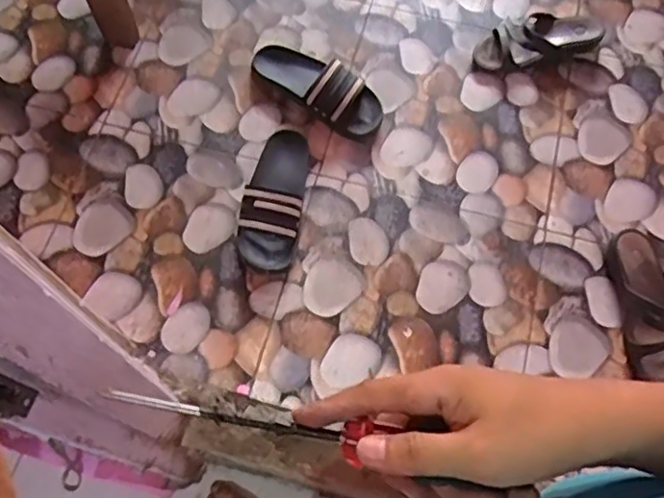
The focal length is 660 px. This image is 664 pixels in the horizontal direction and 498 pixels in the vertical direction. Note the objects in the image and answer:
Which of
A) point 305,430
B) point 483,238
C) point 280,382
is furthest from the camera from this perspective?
point 483,238

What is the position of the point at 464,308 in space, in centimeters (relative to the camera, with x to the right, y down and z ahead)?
(21.1, 9.4, 105.0)

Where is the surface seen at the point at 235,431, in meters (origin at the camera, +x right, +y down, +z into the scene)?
(-0.148, 0.279, 1.008)

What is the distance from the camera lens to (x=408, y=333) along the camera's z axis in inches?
40.63

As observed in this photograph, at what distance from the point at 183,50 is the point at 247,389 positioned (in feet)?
2.119

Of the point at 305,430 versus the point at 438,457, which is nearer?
the point at 438,457

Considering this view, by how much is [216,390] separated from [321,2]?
0.776 m

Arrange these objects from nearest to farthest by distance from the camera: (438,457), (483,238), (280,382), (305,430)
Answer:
1. (438,457)
2. (305,430)
3. (280,382)
4. (483,238)

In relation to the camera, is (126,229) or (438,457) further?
(126,229)

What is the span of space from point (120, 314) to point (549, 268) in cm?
69.9

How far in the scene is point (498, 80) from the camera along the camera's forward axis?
1225 millimetres

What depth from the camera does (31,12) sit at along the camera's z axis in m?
1.266

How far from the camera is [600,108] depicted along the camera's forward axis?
1.191 metres

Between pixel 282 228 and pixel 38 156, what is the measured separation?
45.7 centimetres

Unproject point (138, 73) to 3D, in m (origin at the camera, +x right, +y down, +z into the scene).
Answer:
(-0.361, -0.327, 1.227)

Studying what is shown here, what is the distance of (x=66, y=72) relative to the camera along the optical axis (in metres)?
1.224

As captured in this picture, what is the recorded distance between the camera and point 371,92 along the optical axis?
1.191m

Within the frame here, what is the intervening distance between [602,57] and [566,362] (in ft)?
1.990

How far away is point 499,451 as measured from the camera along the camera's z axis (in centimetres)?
32.7

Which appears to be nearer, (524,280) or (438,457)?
(438,457)

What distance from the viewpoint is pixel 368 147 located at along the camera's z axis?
1.174 m

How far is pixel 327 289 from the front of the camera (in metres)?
1.068

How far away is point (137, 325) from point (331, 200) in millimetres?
378
